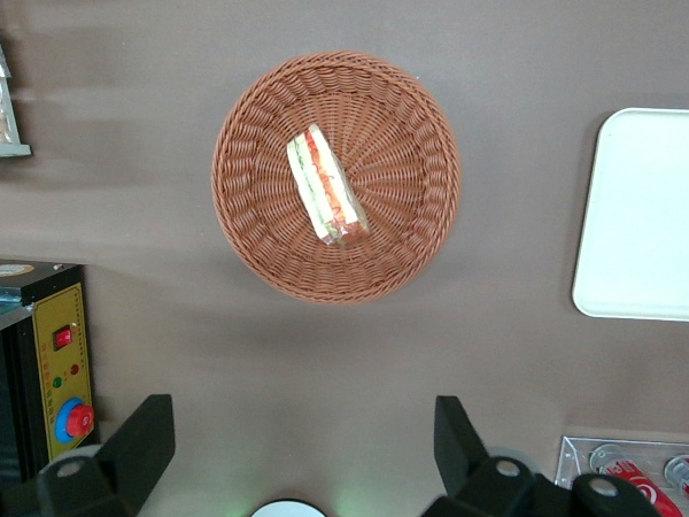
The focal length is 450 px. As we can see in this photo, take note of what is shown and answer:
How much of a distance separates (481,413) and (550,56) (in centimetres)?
48.4

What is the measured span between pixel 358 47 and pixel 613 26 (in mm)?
303

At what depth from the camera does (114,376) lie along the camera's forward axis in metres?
0.659

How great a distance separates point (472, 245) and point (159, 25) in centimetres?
48.6

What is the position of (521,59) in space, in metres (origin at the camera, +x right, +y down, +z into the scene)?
(0.215, -0.242, 0.541)

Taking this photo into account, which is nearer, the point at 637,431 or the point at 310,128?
the point at 310,128

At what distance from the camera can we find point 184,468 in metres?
0.689

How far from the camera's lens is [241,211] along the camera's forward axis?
566mm

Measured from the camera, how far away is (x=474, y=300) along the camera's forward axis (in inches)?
24.01

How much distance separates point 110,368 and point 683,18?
87.6 centimetres

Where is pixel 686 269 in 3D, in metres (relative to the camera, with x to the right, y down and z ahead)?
(0.450, 0.014, 0.587)

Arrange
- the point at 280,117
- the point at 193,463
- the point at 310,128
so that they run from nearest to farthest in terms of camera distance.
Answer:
the point at 310,128 → the point at 280,117 → the point at 193,463

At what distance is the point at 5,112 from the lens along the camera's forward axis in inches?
21.84

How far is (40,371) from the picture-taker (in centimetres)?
54.8

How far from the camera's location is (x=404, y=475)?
0.675 meters

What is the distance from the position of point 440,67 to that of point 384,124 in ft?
0.319

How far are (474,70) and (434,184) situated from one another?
0.483 ft

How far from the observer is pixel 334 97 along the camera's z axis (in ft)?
1.798

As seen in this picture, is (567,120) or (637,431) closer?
(567,120)

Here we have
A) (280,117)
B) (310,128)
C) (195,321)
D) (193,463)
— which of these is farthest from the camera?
(193,463)

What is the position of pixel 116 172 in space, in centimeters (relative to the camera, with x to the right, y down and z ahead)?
(-30.6, -11.5, 59.2)

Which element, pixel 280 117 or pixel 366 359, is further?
pixel 366 359

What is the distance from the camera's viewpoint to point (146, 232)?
609 mm
